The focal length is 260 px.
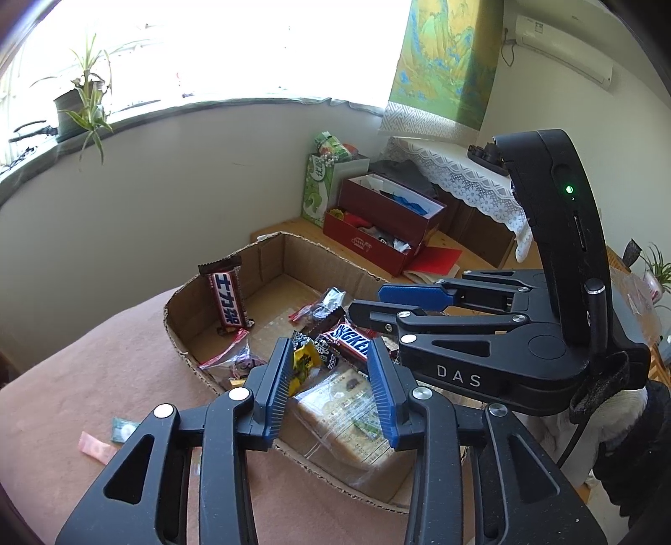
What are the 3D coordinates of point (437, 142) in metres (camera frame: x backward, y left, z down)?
(-1.151, -0.564, -0.723)

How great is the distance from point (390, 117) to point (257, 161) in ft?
1.943

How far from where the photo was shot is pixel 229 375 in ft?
0.592

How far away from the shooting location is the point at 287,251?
0.980 feet

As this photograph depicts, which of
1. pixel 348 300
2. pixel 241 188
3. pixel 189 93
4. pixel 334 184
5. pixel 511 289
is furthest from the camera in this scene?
pixel 189 93

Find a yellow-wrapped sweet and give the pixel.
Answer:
(304, 362)

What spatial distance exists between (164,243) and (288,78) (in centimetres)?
127.9

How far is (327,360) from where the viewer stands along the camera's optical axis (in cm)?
21.2

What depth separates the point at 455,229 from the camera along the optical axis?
50.33 inches

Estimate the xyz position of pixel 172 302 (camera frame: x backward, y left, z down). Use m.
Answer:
(-0.195, 0.139, 0.021)

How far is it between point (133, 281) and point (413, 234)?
0.809 meters

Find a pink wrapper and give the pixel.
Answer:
(96,446)

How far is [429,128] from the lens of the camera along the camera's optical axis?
1112mm

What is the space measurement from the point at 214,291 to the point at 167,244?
1.700 ft

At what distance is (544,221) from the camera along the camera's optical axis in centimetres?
6.2

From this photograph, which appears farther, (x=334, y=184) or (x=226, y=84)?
(x=226, y=84)

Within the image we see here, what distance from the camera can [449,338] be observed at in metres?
0.098

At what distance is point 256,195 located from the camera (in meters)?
0.737

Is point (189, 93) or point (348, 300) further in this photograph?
point (189, 93)

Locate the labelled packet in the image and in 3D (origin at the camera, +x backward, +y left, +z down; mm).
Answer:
(348, 419), at (-166, -12, 101)
